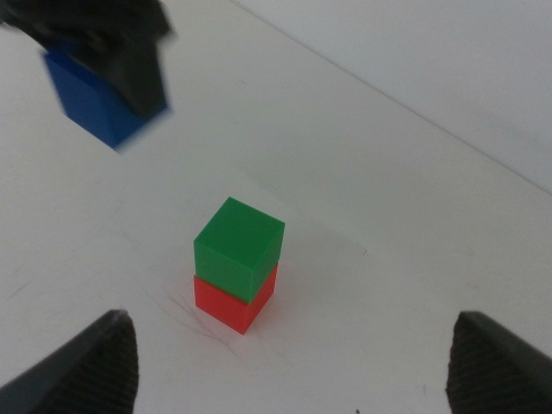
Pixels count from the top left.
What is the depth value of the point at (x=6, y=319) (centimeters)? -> 42.9 centimeters.
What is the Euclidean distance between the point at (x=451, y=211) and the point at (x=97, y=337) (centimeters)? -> 50.4 centimeters.
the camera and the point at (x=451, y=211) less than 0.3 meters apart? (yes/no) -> No.
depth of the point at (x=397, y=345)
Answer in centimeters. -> 45.0 centimeters.
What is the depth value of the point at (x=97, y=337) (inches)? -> 3.8 inches.
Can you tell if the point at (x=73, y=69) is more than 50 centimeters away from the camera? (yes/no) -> No.
